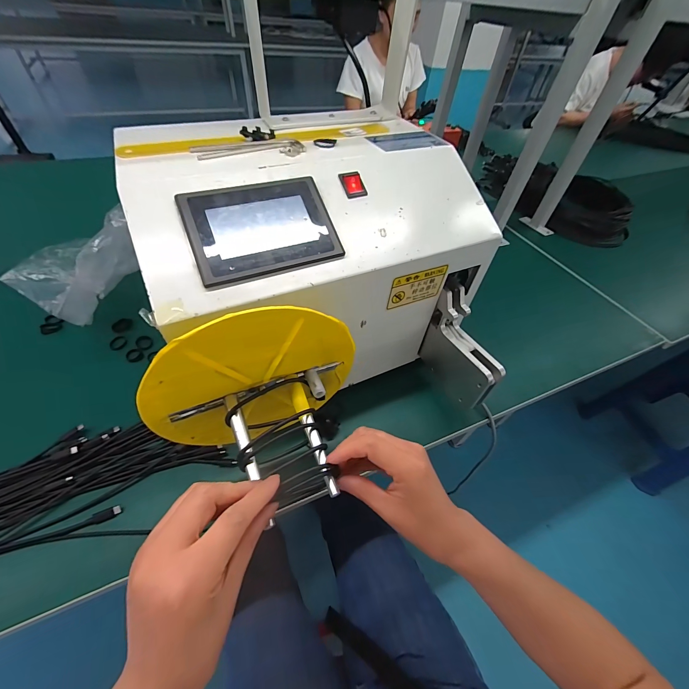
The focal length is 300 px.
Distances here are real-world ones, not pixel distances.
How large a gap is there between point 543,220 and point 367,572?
92.6 cm

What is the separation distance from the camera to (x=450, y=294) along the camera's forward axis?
399 mm

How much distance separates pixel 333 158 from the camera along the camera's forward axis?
1.157ft

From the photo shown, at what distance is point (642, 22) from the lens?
1.815 feet

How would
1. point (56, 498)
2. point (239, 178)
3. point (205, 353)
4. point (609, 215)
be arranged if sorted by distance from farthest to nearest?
point (609, 215)
point (56, 498)
point (239, 178)
point (205, 353)

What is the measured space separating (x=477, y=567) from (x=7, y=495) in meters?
0.508

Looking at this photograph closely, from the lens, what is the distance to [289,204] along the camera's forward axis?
1.027 ft

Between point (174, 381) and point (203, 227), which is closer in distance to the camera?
point (174, 381)

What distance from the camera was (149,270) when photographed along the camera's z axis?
0.265 m

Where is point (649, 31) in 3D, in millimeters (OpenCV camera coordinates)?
(554, -567, 553)

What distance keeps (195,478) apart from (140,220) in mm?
346

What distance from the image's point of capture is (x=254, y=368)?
277 millimetres

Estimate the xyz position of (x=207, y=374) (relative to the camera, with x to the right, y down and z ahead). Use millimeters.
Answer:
(-116, 26, 258)

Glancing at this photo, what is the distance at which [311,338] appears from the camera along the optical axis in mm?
280

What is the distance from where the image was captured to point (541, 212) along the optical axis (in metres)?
0.815

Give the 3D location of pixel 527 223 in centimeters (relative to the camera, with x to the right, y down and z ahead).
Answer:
(51.8, -34.2, 86.1)

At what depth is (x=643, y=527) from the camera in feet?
4.237

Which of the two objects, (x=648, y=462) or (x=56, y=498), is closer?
(x=56, y=498)

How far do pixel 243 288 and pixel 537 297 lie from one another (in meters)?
0.860

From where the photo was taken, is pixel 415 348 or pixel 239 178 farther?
pixel 415 348

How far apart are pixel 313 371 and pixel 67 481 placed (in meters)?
0.342

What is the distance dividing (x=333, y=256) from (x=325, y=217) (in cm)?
4.4

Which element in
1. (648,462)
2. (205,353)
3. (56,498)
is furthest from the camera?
(648,462)
